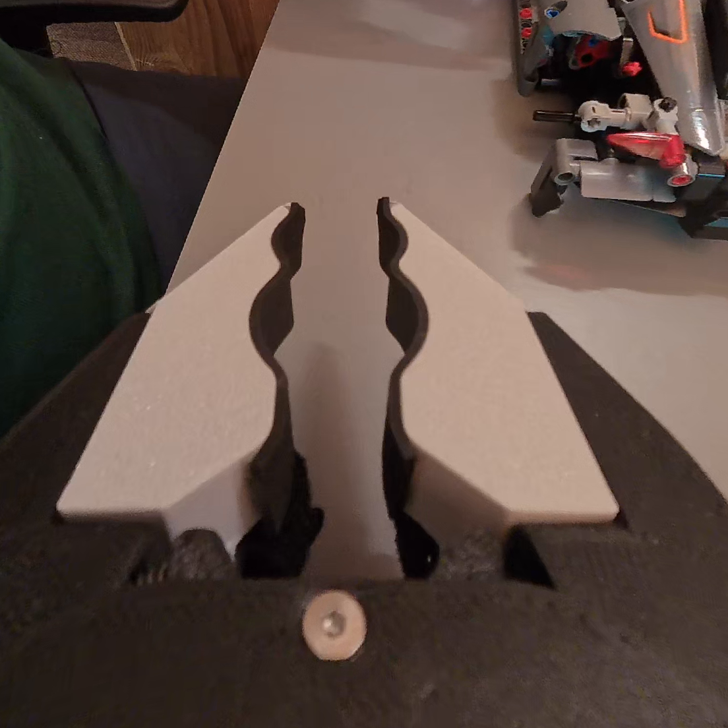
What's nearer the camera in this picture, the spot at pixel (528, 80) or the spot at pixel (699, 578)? the spot at pixel (699, 578)
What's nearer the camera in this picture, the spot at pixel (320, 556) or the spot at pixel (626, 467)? the spot at pixel (626, 467)
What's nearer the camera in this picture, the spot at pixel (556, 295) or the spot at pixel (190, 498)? the spot at pixel (190, 498)
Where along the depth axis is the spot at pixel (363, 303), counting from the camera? I'd estimate 19.4 cm.
